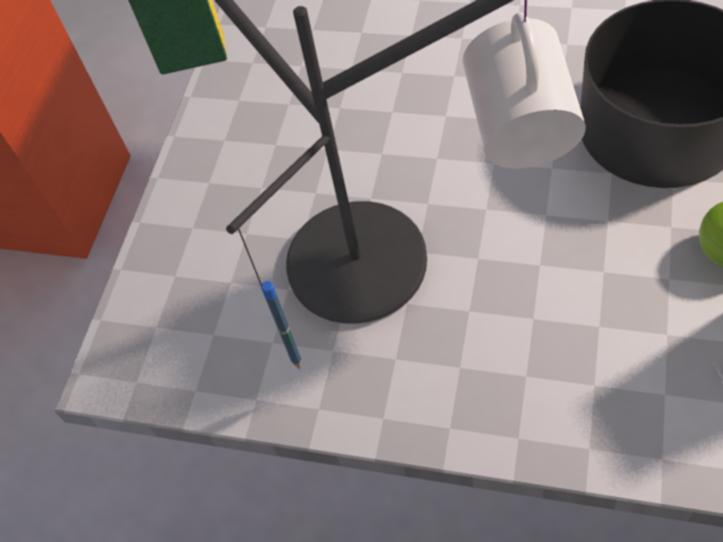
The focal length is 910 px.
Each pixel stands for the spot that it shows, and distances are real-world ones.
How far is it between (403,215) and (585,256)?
0.182 metres

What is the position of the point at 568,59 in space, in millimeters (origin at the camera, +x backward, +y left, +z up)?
(-1019, -232, 237)

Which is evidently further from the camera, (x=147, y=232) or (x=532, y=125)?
(x=147, y=232)

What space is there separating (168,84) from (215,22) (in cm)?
122.7

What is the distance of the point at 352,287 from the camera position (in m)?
0.875

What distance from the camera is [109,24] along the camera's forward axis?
83.84 inches

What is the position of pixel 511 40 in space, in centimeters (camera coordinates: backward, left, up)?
(-71.2, -11.7, 18.1)

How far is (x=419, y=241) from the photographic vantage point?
0.894 meters

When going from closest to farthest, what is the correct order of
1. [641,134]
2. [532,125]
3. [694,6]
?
[532,125] < [641,134] < [694,6]

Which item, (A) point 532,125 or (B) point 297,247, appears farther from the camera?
(B) point 297,247

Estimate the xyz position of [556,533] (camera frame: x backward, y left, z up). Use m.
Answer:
(-1.383, -0.296, -0.399)

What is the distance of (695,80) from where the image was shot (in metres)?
0.975

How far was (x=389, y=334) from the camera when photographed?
2.816ft

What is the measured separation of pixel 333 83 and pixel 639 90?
43.2 centimetres

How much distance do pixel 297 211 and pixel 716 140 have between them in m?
0.415

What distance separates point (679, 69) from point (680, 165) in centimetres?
16.2

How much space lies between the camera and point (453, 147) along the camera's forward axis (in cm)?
97.0

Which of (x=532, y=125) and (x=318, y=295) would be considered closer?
(x=532, y=125)

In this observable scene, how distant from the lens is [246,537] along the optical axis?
1436 millimetres

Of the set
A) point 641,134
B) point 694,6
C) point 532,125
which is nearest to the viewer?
point 532,125

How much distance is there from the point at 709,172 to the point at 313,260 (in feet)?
1.316

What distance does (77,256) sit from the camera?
1762 millimetres

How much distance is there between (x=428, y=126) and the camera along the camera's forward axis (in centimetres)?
99.0
